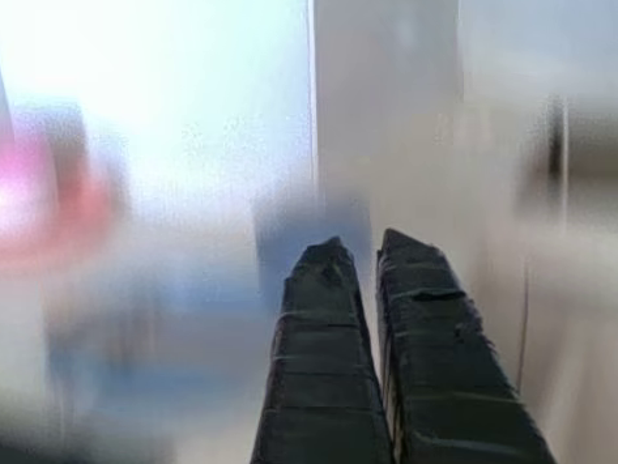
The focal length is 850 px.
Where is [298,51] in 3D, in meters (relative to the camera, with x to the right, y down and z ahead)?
(-0.013, -0.173, 0.848)

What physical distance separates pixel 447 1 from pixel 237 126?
570mm

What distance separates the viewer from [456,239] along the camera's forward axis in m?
0.91

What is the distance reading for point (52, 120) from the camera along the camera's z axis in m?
1.01

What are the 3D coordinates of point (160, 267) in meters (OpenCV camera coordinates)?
(-0.148, 0.037, 0.828)

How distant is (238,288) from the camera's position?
2.547 ft

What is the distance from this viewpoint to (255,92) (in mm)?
886

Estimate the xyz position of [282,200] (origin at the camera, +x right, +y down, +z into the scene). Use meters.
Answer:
(-0.031, -0.031, 0.925)

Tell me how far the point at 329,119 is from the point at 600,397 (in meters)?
0.42

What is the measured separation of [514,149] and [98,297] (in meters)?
0.68

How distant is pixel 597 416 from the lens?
94.0 centimetres

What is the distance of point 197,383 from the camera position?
0.63 m

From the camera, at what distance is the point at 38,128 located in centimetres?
101.8

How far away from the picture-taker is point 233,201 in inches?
37.21

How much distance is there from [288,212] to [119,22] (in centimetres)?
26.7

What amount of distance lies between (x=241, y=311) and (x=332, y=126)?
27.6 centimetres

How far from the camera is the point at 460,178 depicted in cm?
109.6

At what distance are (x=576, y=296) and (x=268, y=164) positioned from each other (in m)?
0.35
